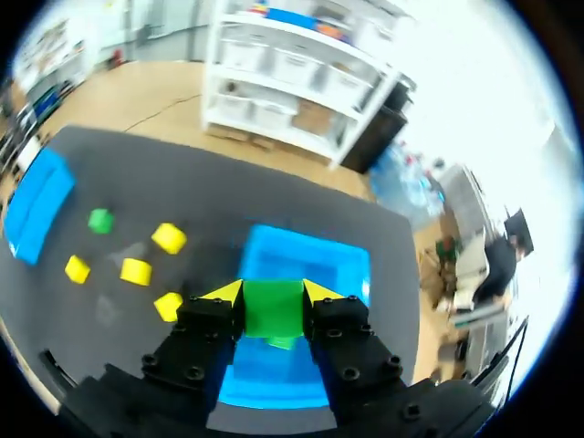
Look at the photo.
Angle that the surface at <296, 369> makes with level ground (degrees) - 2°
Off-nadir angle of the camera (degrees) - 33°
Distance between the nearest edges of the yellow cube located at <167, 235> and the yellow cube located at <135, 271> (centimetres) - 3.2 cm
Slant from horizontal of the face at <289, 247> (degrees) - 86°
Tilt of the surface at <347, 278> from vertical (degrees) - 3°
